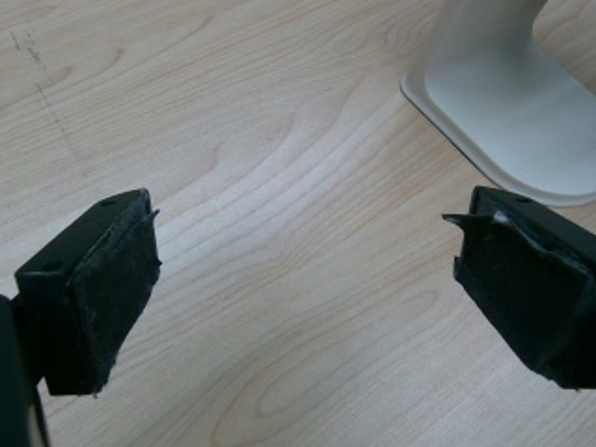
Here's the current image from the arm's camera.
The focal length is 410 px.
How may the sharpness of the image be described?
Slightly soft and grainy
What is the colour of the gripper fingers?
Black
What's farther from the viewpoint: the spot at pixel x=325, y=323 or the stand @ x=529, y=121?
stand @ x=529, y=121
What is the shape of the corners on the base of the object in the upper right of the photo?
Rounded
